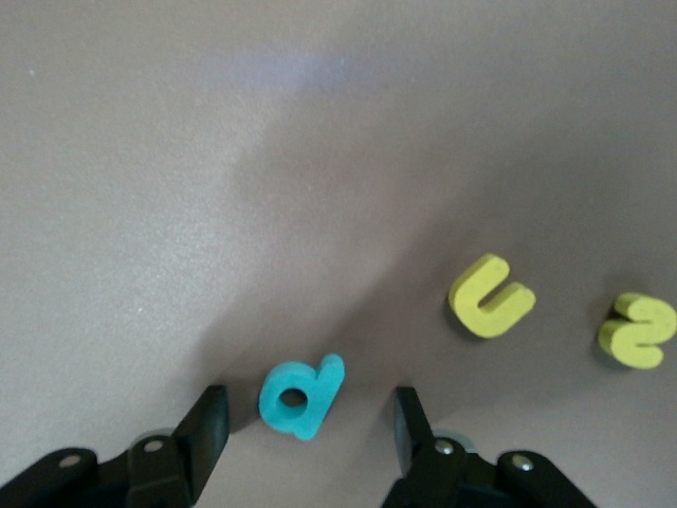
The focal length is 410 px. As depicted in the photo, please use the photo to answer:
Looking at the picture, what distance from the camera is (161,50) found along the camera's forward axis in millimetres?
133

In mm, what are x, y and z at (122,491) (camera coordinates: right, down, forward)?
(-55, 59, 102)

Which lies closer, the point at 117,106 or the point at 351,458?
the point at 117,106

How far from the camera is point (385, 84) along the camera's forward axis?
13.4cm

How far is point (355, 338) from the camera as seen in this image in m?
0.148

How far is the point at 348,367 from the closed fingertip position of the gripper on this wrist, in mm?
27

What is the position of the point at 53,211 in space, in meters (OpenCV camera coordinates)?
(-0.101, -0.016, 0.142)

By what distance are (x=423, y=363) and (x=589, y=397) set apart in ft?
0.210

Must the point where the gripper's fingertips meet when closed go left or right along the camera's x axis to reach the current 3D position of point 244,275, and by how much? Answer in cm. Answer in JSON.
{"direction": "left", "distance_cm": 2.3}

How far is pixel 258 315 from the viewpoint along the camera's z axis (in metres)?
0.147

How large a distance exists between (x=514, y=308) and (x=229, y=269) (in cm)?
9.9

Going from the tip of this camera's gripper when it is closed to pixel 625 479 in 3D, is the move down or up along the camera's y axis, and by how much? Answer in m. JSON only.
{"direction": "down", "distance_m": 0.027}

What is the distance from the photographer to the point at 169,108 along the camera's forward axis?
5.35 inches

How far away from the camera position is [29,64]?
0.134 metres

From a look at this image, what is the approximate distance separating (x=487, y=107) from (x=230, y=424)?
146 mm

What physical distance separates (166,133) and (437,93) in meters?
0.091

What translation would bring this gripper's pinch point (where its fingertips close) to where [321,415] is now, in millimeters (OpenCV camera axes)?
(4, -3, -18)

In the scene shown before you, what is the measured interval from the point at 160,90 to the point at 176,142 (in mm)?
17

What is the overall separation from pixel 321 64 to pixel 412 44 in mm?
30

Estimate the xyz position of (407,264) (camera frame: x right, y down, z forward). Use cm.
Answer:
(2.3, 0.3, 14.4)

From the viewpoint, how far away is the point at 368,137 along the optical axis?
13.7cm

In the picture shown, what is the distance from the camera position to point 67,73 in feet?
0.441

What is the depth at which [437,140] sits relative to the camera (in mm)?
137
